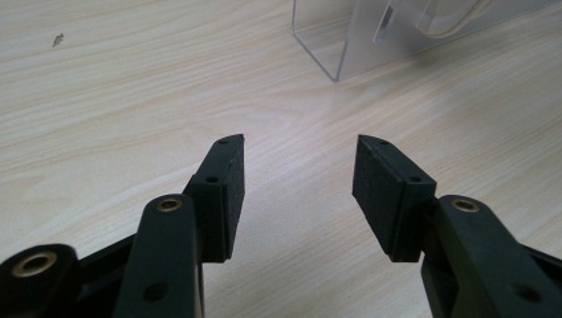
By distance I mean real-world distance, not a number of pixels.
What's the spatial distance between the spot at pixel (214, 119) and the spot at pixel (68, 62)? 121 millimeters
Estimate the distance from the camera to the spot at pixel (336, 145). 181 millimeters
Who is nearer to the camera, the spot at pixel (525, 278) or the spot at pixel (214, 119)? the spot at pixel (525, 278)
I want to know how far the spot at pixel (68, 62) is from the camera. 207 millimeters
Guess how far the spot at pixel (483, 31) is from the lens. 255 millimeters
